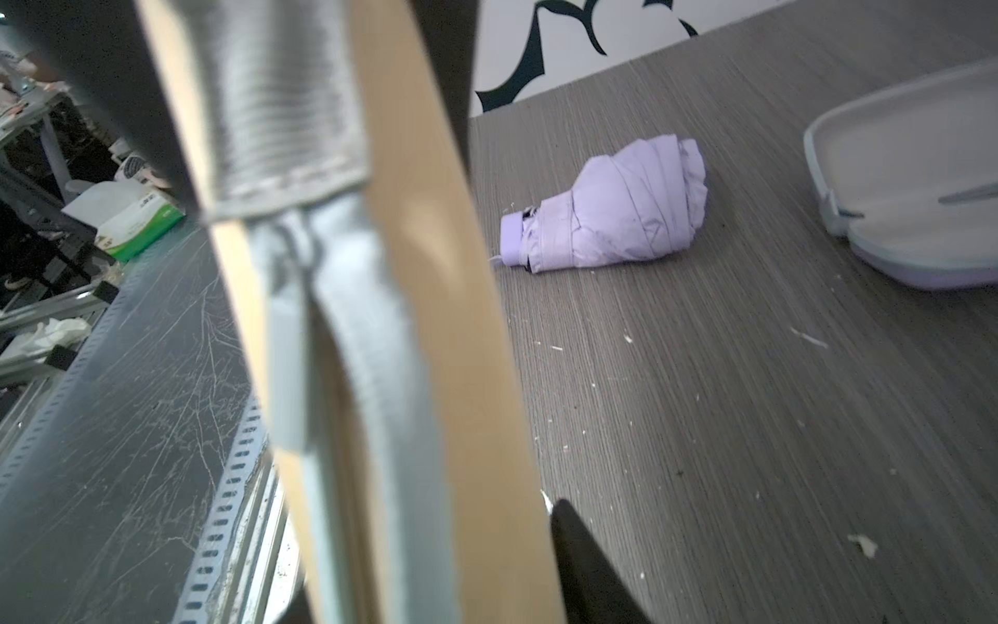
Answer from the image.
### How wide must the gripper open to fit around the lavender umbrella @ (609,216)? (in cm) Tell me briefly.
Width-wise, the lavender umbrella @ (609,216) comes in at 10.2 cm.

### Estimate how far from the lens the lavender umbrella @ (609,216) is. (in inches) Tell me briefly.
In camera coordinates, the lavender umbrella @ (609,216) has a depth of 11.7 in.

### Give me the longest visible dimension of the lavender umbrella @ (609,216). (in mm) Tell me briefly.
The estimated length of the lavender umbrella @ (609,216) is 181 mm.

